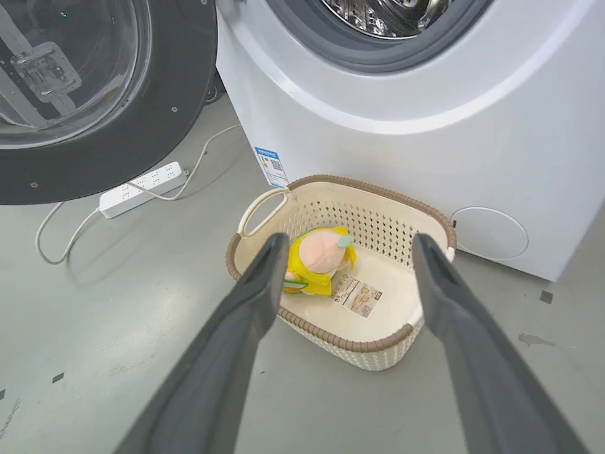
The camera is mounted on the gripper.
the point at column 8, row 269 z distance from camera (inches): 35.5
the point at column 433, row 44 / the point at column 82, row 335 distance (inches): 30.9
the point at column 195, row 32 compared to the point at column 433, row 44, nearer: point at column 433, row 44
the point at column 26, row 130 camera depth (inches): 16.4
the point at column 38, row 174 z-depth (inches): 17.6
the point at column 195, row 32 to the point at column 314, row 221 dist (inches): 13.5
camera depth of the point at column 314, row 221 (inches): 23.1
